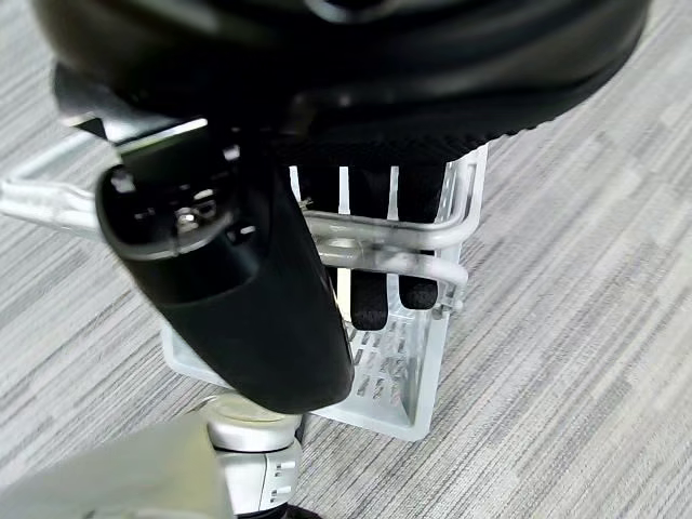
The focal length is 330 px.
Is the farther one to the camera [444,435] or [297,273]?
[444,435]

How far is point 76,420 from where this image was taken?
57.6 centimetres

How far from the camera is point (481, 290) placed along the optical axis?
63.9cm

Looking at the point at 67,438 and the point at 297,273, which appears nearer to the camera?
the point at 297,273

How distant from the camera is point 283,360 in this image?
0.226 feet

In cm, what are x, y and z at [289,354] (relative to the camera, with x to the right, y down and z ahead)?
(-1.2, 1.8, 6.8)

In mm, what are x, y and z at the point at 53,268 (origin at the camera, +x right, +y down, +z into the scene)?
(-565, -3, 633)

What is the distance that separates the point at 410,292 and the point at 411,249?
0.076ft

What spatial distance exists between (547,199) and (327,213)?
73.6 centimetres

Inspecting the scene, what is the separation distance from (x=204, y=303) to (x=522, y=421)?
695 millimetres

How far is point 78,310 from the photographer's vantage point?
61.7 centimetres

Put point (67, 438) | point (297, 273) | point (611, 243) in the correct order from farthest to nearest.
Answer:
1. point (611, 243)
2. point (67, 438)
3. point (297, 273)

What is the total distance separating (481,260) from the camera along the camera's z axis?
2.144 ft

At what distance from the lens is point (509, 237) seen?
0.666m

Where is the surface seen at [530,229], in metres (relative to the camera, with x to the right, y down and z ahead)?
(0.382, -0.083, 0.672)

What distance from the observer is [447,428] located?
1.919 feet

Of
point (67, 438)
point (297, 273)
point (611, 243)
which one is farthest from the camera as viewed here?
point (611, 243)

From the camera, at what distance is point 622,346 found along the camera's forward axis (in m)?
0.626

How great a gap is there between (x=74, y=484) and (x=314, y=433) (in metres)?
0.460

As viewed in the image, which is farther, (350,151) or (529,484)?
(529,484)

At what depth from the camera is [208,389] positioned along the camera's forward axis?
1.934 feet

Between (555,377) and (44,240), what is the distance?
3.347 feet

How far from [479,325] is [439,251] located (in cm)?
56.7
